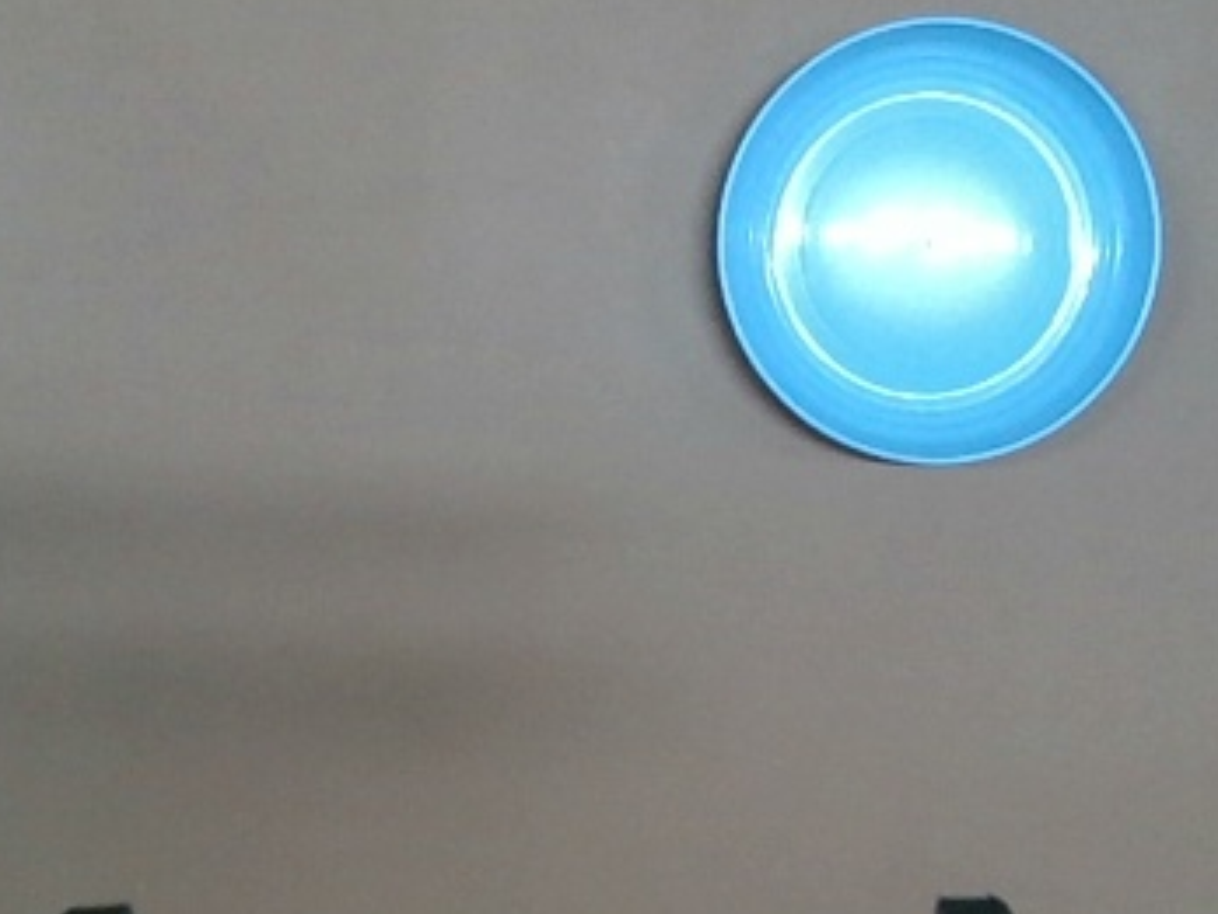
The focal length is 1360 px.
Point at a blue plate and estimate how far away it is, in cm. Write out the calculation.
Position in the image: (939, 218)
Endpoints: (939, 19), (939, 464)
Apparent size = 464 − 19 = 445 px
Actual size ≈ 19.7 cm
Depth = focal length × actual size ÷ apparent size = 1360 × 19.7 ÷ 445 = 60.2 cm
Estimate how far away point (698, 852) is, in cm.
64.1
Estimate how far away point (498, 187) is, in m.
0.62
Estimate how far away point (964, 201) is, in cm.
61.5
